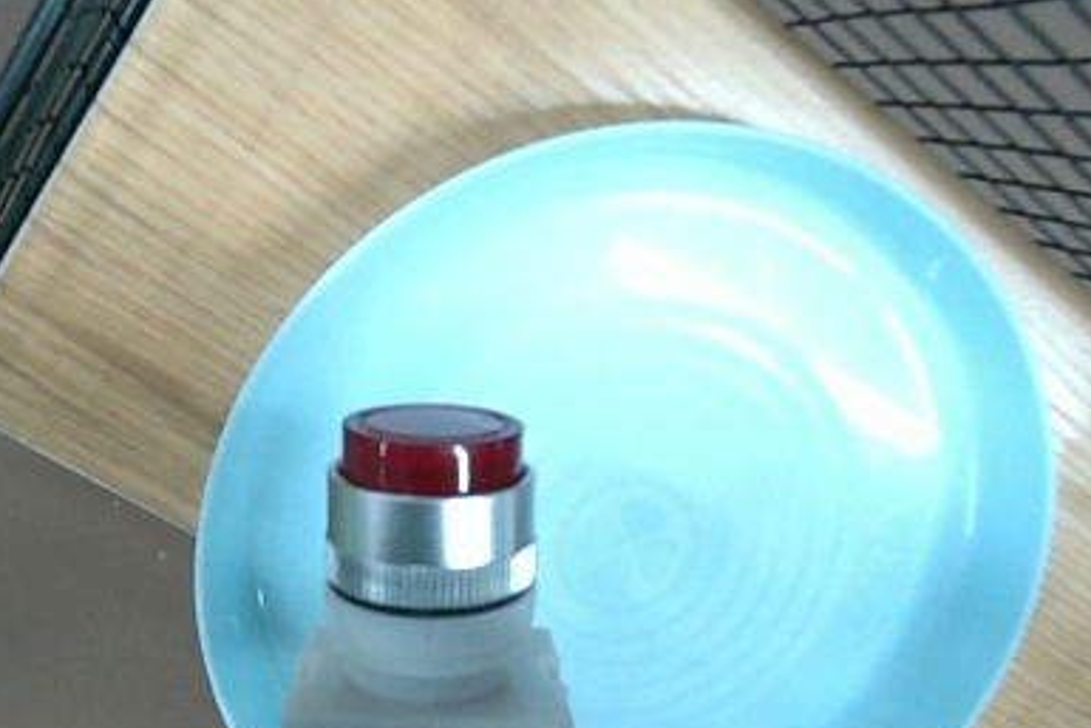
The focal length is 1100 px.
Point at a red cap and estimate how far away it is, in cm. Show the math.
Position in the image: (406, 451)
Opposite edges: (344, 450), (519, 450)
Apparent size = 519 - 344 = 175 px
Real size: about 2.3 cm
Depth = focal length * real size / apparent size = 1100 * 2.3 / 175 = 14.5 cm
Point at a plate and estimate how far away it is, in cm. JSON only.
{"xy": [763, 369], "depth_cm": 23.1}
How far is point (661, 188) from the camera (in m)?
0.208
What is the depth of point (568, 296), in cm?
21.7
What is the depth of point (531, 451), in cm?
23.0
